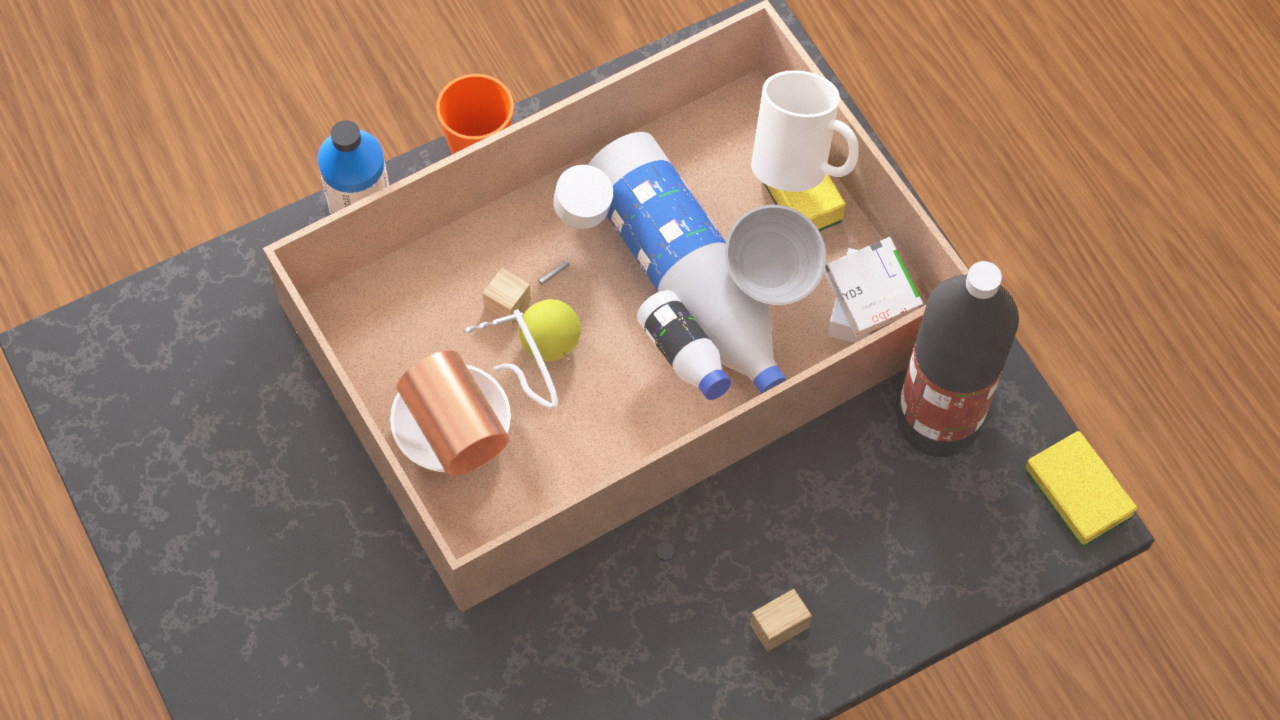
The spot at <785, 157> further away than the spot at <1147, 513>? Answer yes or no.

No

The bottle at <351, 165> is how far from the camera?

7.3ft

what depth is the bowl at <775, 254> at

7.3ft

Estimate how far from the lens the spot at <942, 225> is.

10.6ft

depth of the spot at <427, 674>

6.9ft

